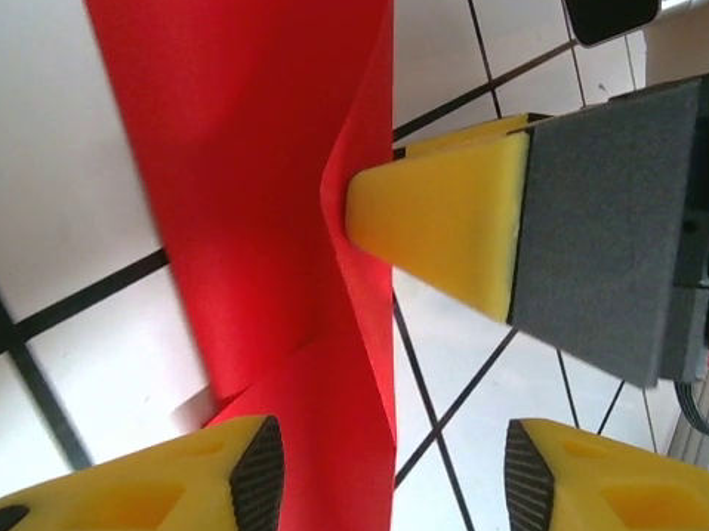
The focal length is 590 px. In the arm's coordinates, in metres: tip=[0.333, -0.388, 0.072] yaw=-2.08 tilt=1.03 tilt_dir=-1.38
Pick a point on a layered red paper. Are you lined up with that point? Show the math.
Layered red paper: pixel (247, 51)
Going straight down, the gripper lands at: (181, 403)
Gap right in the picture: about 0.010 m
Gap up in the picture: about 0.085 m
Picture right, in the arm's axes = (cos(yaw), sin(yaw)) = (cos(-2.08), sin(-2.08)) = (-0.487, -0.873)
Picture up, in the arm's axes = (-sin(yaw), cos(yaw)) = (0.873, -0.487)
Move = gap right * picture right + gap up * picture up = 0.010 * (-0.487, -0.873) + 0.085 * (0.873, -0.487) = (0.069, -0.050) m
Goal = tip + move = (0.333, -0.388) + (0.069, -0.050) = (0.402, -0.438) m
Length of the move = sqrt(0.069^2 + (-0.050)^2) = 0.085 m
Lined up (within 0.02 m)? 0.085 >= 0.02, so no
